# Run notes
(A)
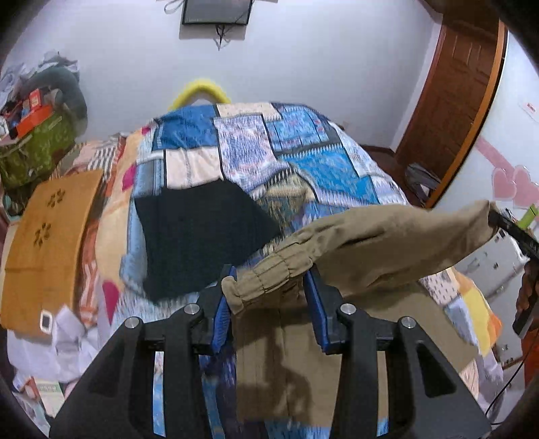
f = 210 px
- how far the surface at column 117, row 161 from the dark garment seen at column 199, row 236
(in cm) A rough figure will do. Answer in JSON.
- {"estimate_cm": 53}
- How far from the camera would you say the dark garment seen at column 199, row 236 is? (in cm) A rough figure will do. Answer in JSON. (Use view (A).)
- {"estimate_cm": 38}
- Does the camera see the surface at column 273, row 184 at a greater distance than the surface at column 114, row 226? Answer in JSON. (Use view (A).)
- {"estimate": true}
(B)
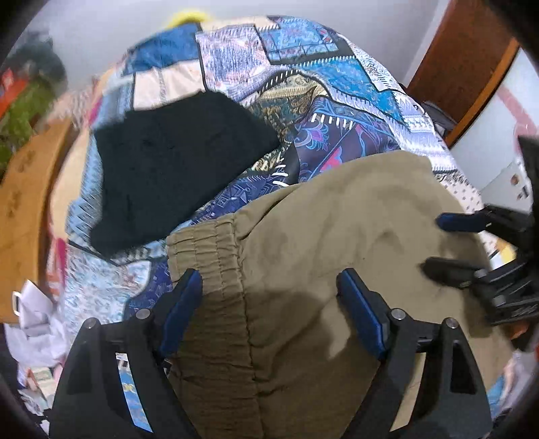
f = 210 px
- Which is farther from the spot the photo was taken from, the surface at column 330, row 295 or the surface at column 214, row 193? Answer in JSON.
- {"estimate": "surface at column 214, row 193"}
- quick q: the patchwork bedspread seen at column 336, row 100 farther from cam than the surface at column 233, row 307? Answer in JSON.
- {"estimate": true}
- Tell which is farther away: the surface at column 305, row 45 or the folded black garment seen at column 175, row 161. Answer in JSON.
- {"estimate": "surface at column 305, row 45"}
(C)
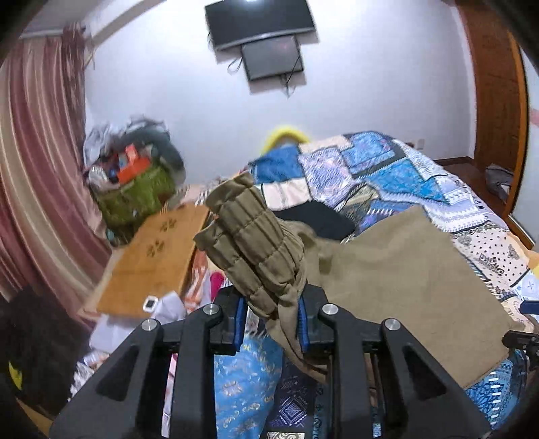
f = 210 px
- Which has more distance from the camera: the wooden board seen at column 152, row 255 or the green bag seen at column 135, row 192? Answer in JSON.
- {"estimate": "green bag"}
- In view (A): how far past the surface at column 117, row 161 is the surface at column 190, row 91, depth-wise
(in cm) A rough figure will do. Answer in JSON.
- {"estimate_cm": 51}
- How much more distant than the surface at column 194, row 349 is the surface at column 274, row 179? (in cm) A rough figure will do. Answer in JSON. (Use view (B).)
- {"estimate_cm": 8}
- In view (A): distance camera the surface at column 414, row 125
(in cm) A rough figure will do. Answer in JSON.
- {"estimate_cm": 170}
